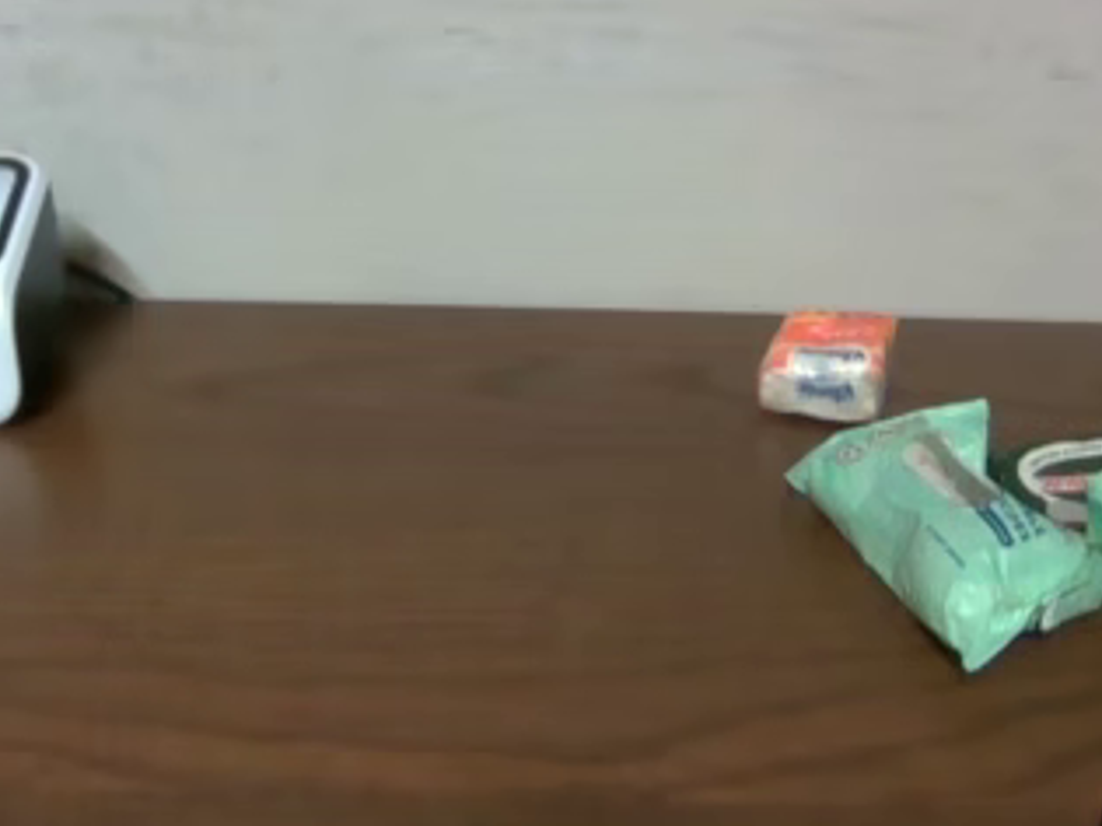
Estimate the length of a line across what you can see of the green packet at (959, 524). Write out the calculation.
Physical span ≈ 9.9 cm
Endpoints: (872, 426), (1051, 627)
Span in pixels = √((1051 - 872)² + (627 - 426)²) = 269 px
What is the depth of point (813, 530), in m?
0.436
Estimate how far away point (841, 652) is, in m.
0.374
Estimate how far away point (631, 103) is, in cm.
56.1
